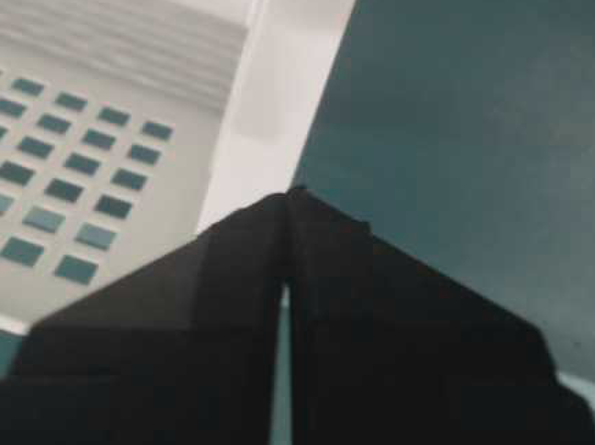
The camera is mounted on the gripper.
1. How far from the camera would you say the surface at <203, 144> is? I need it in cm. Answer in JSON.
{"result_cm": 30.0}
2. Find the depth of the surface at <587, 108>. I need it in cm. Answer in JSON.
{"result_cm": 29.7}
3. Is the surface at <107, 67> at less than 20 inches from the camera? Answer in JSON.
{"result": true}
